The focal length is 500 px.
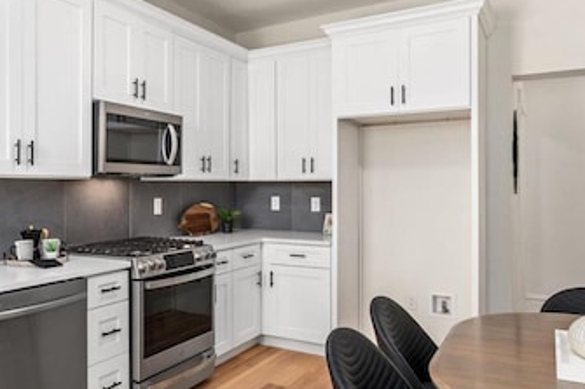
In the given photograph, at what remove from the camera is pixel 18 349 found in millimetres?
2029

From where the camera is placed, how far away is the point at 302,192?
14.6ft

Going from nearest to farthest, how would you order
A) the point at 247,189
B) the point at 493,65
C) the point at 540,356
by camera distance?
1. the point at 540,356
2. the point at 493,65
3. the point at 247,189

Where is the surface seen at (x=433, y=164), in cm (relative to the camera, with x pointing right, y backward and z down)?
(106, -398, -23)

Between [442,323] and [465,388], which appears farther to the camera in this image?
[442,323]

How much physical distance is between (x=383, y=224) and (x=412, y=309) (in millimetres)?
708

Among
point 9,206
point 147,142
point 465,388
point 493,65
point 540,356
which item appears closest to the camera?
point 465,388

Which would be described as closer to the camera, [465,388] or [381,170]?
[465,388]

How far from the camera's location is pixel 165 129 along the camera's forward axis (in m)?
3.28

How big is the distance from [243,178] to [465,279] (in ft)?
6.25

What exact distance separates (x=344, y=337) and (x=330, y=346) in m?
0.11

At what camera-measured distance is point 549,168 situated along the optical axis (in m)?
5.85

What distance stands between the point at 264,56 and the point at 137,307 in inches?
98.1

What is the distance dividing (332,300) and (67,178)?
207cm

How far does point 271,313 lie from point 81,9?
8.44 feet

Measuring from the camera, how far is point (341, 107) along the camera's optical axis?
3.70 metres

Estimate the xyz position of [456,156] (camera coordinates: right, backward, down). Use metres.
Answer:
(1.21, -3.92, -0.29)

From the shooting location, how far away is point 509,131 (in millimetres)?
3882

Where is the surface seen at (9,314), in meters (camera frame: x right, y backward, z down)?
(-1.20, -1.97, 0.51)

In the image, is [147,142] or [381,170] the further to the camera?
[381,170]

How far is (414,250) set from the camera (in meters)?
4.05

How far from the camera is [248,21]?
15.1 feet

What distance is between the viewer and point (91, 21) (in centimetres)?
278
